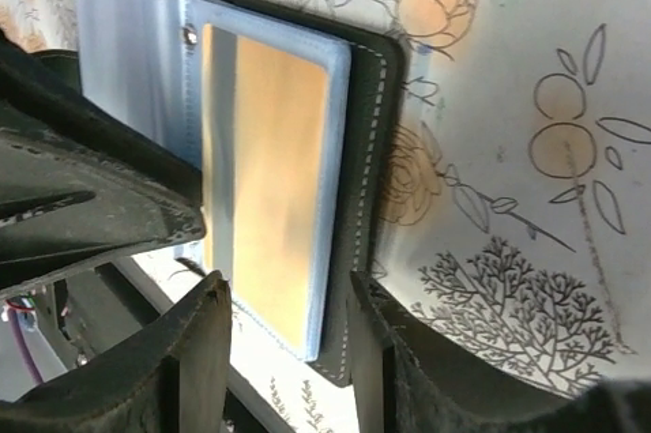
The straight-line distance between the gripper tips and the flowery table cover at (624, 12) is ninety-two millimetres.
